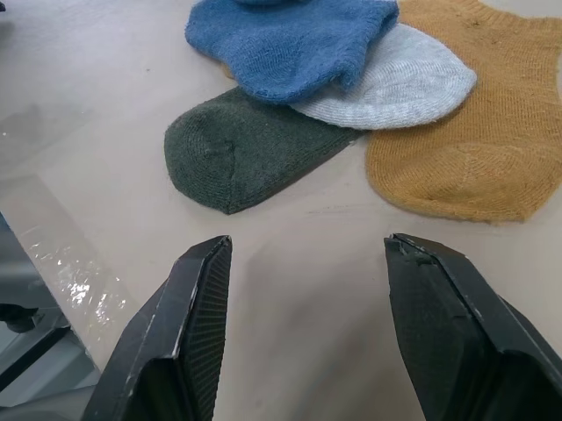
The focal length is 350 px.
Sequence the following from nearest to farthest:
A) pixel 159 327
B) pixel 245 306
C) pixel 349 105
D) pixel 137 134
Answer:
pixel 159 327, pixel 245 306, pixel 349 105, pixel 137 134

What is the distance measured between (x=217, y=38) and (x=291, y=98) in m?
0.092

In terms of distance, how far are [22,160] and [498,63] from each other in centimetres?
25.7

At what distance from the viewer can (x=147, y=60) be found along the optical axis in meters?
0.238

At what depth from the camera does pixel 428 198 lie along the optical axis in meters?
0.131

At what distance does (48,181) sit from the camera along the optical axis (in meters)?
0.179

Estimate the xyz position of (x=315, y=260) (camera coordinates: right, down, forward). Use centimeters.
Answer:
(1.4, 1.8, 12.3)

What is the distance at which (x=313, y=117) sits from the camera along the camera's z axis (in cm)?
15.7

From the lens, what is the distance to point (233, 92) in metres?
0.181

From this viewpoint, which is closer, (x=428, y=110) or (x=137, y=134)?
(x=428, y=110)

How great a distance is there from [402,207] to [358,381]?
0.065 meters

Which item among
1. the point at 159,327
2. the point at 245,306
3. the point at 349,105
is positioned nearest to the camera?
the point at 159,327

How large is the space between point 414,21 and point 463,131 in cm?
9.4

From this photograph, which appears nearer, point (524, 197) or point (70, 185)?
point (524, 197)

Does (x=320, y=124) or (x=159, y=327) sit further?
(x=320, y=124)

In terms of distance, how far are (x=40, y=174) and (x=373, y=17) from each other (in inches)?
7.54

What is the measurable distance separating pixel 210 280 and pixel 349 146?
10.0cm

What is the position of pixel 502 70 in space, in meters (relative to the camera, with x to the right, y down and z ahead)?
(0.106, -0.066, 0.161)

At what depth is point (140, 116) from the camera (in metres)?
0.198

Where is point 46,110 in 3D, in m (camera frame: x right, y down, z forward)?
(-0.149, -0.064, 0.221)

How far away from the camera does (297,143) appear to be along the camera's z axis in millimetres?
153

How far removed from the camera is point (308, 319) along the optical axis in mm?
111

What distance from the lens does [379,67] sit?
0.518ft
